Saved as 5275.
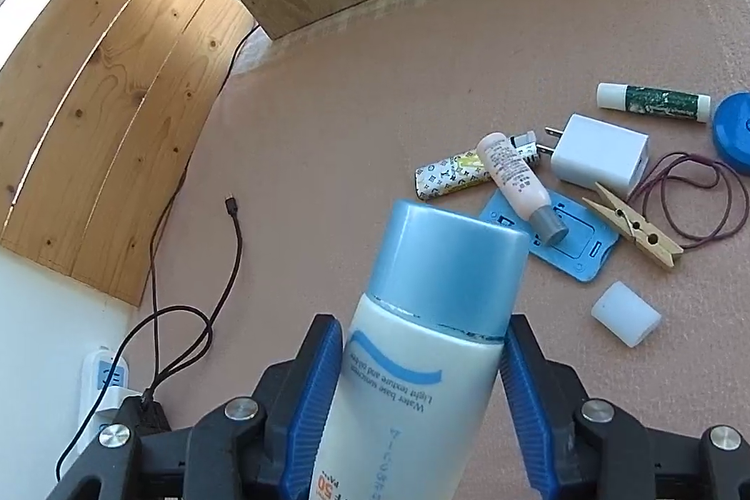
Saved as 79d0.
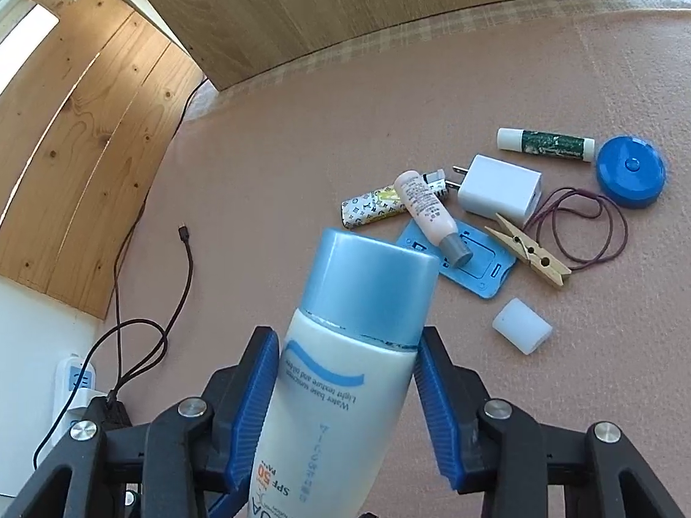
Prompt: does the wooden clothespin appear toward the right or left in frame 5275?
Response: right

